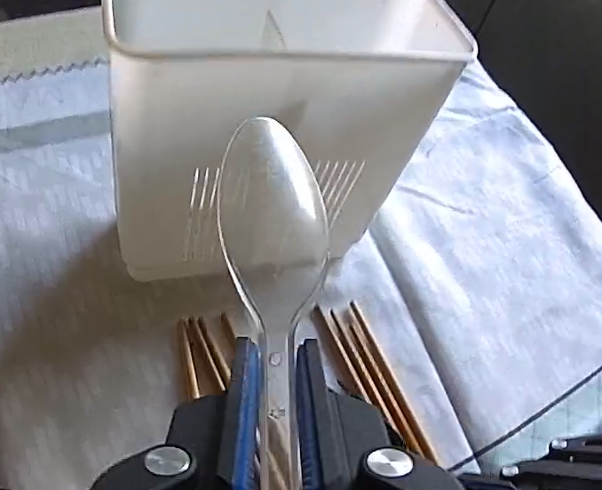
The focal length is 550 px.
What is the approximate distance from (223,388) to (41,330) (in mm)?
100

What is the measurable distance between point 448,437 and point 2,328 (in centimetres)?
24.9

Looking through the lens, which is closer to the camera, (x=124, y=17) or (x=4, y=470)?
(x=124, y=17)

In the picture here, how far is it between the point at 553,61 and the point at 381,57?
81.2cm

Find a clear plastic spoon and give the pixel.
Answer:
(274, 210)

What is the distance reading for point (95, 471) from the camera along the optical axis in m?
0.230

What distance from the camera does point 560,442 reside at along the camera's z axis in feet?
0.721

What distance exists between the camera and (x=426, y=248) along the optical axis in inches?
13.92

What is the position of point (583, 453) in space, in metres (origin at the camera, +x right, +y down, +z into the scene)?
(0.124, 0.091, 0.203)

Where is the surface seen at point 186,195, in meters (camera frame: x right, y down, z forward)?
(-0.049, -0.021, 0.231)

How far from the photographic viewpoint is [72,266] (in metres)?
0.285

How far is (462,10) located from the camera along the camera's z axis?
3.053ft

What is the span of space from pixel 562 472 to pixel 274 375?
0.150m

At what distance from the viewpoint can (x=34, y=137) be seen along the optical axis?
0.326 m

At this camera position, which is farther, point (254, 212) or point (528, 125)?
point (528, 125)

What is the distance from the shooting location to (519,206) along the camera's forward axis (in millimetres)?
402

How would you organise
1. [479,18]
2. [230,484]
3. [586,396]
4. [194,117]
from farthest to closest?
1. [479,18]
2. [586,396]
3. [194,117]
4. [230,484]

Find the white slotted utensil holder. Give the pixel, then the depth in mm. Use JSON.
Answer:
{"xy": [279, 86], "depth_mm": 188}

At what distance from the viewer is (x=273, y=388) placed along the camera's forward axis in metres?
0.127
